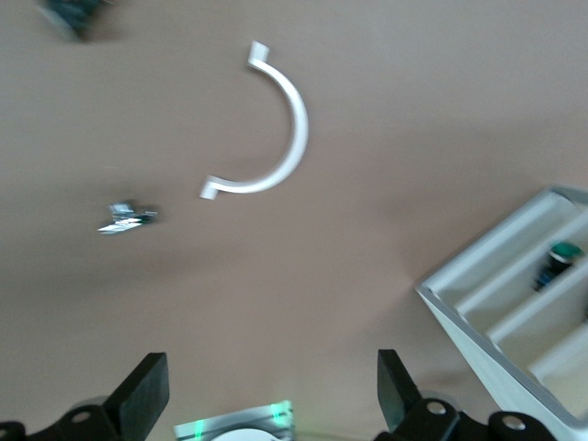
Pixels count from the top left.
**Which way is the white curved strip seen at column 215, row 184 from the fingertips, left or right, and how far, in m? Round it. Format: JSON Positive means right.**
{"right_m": -0.09}

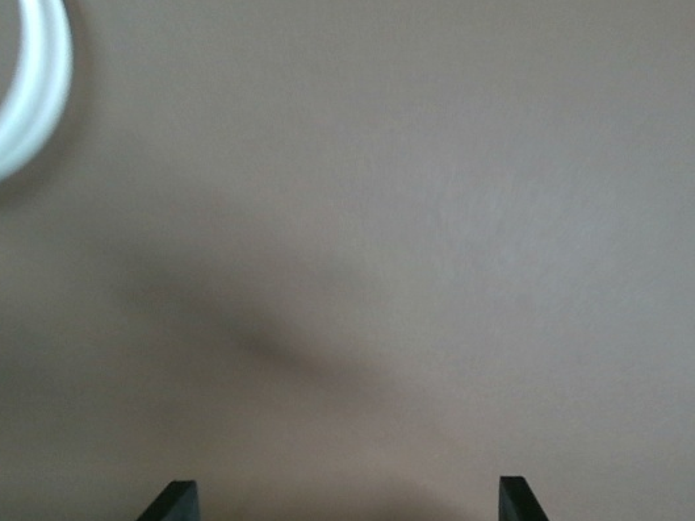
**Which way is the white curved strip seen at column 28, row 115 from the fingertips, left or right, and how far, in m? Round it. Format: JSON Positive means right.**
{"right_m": -0.17}

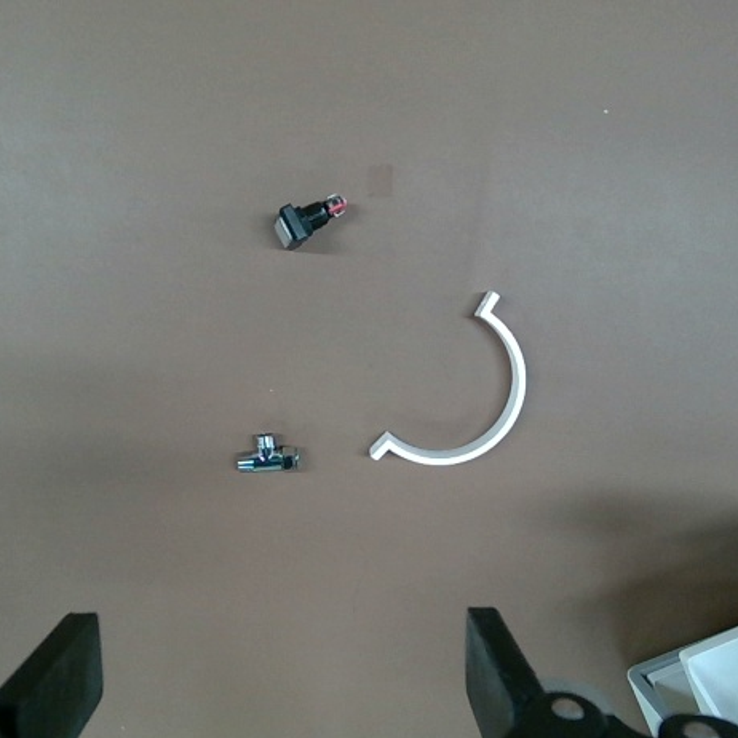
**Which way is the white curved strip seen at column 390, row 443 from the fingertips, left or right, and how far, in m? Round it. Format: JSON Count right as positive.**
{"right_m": 0.07}

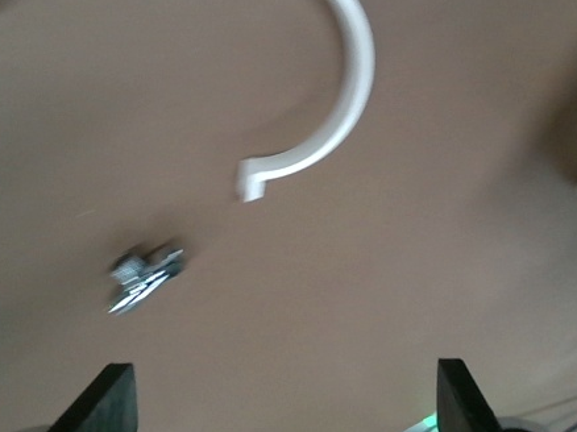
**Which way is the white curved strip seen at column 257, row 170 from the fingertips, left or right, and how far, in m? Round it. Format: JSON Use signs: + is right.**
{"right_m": -0.04}

